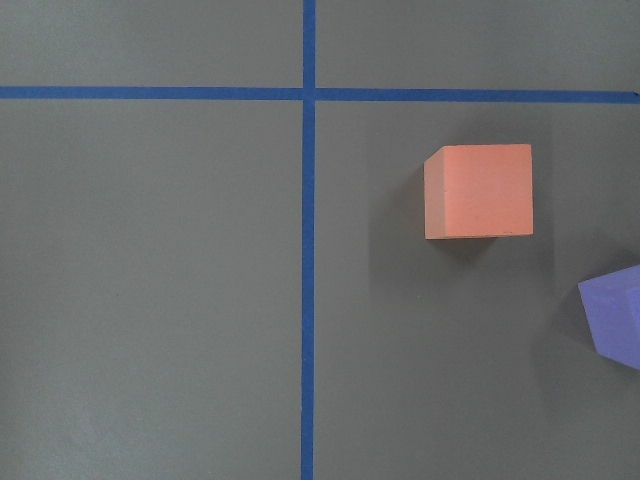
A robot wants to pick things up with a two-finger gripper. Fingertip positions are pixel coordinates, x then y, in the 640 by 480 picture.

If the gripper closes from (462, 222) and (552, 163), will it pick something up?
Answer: No

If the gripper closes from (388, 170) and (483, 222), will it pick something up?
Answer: No

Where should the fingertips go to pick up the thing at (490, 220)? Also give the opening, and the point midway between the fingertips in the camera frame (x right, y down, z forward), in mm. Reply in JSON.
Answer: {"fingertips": [[460, 138], [485, 250]], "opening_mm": 85, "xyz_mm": [113, -35, 343]}

